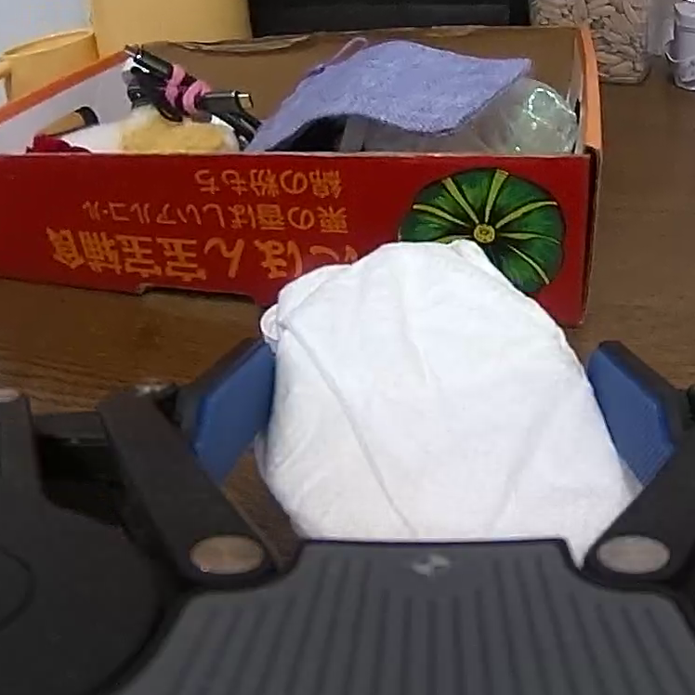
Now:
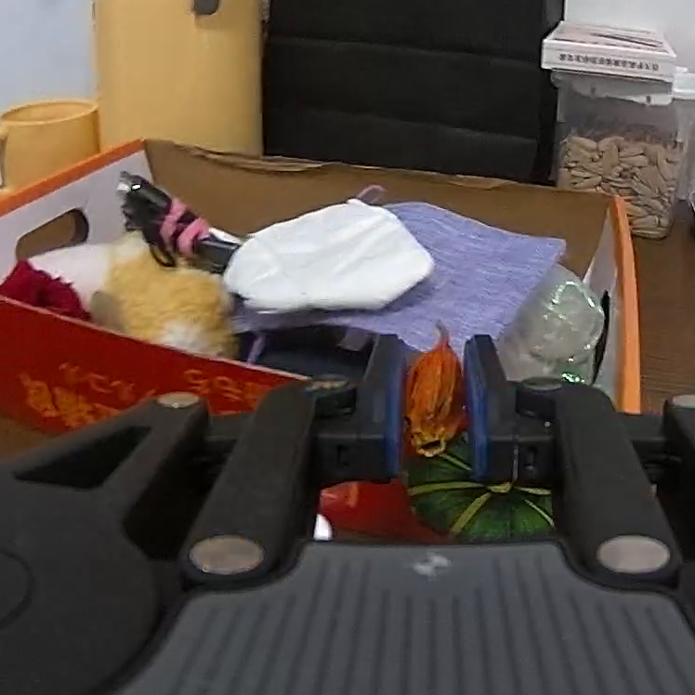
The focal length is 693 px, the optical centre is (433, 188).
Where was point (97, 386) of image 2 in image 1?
[117, 215]
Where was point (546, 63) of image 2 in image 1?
out of view
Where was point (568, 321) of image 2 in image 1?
[543, 123]
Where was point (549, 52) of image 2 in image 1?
out of view
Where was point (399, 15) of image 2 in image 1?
out of view
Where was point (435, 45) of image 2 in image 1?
out of view
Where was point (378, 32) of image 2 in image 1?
out of view
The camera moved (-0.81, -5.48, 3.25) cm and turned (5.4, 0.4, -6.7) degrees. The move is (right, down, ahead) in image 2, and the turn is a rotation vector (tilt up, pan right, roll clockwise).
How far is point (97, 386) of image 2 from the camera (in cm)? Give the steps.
In image 1: (117, 215)
Lens distortion: too large to triangulate
Depth by eye ≈ 23.5 cm
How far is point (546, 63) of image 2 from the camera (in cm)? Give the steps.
In image 1: out of view, so can't triangulate
Depth by eye ≈ 48.8 cm
